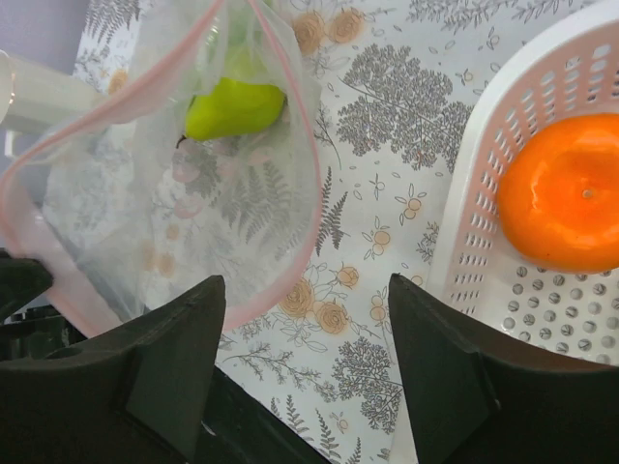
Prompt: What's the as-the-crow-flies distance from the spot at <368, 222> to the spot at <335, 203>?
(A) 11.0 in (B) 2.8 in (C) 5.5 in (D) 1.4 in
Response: D

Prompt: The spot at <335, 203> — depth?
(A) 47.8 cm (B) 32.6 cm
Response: B

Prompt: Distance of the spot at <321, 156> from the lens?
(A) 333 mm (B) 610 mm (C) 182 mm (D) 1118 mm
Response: A

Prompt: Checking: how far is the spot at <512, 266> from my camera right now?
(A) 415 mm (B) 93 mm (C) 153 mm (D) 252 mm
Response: D

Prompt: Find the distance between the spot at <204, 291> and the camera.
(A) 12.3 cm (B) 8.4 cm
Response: A

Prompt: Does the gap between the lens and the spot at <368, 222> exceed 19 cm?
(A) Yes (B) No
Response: A

